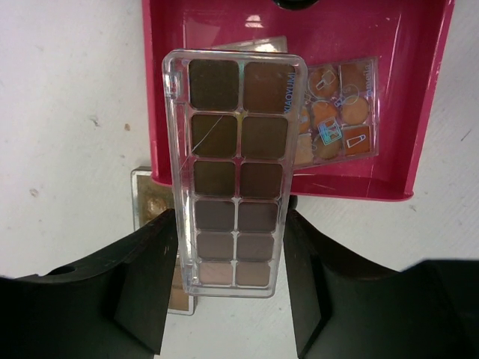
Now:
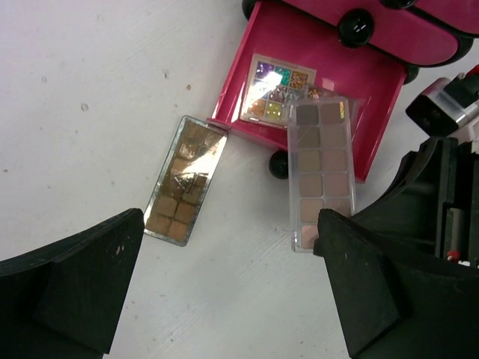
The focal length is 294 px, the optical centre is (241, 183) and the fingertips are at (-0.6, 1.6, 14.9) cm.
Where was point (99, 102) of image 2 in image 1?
[45, 182]
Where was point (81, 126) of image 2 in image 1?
[41, 213]
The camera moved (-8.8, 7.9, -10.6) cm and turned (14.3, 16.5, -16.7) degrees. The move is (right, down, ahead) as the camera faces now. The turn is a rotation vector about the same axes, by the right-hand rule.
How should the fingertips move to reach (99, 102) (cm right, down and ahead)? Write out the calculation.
In image 1: (45, 182)
Lens distortion: small
Corrected for the turn = (45, 182) rotated by (-14.3, -16.5, 16.7) degrees = (-112, 177)
Parallax in x = -112 - 99 = -211 px
Pixels from centre = -112 - 241 = -353 px
Depth = (focal length · move right - pixels from centre · move ahead) / parallax = (294 · (-8.8) - (-353) · (-10.6)) / (-211) = (-2587.2 - 3741.8) / (-211) = -6329 / (-211) = 30.0 cm
Right of the camera ≈ -14.6 cm
Down from the camera ≈ -8.4 cm
Offset = (right, down, depth) - fingertips = (-14.6, -8.4, 30.0) - (-0.6, 1.6, 14.9) = (-14.0, -10.0, 15.1) cm
Is that point where the fingertips would close? no
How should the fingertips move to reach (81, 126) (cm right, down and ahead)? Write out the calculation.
In image 1: (41, 213)
Lens distortion: small
Corrected for the turn = (41, 213) rotated by (-14.3, -16.5, 16.7) degrees = (-143, 215)
Parallax in x = -143 - 81 = -224 px
Pixels from centre = -143 - 241 = -384 px
Depth = (focal length · move right - pixels from centre · move ahead) / parallax = (294 · (-8.8) - (-384) · (-10.6)) / (-224) = (-2587.2 - 4070.4) / (-224) = -6657.6 / (-224) = 29.7 cm
Right of the camera = (x - centre x) · depth / focal length = (81 - 241) · 29.7 / 294 = -16.2 cm
Down from the camera = (y - centre y) · depth / focal length = (126 - 183) · 29.7 / 294 = -5.8 cm
Offset = (right, down, depth) - fingertips = (-16.2, -5.8, 29.7) - (-0.6, 1.6, 14.9) = (-15.6, -7.4, 14.8) cm
Is that point where the fingertips would close? no
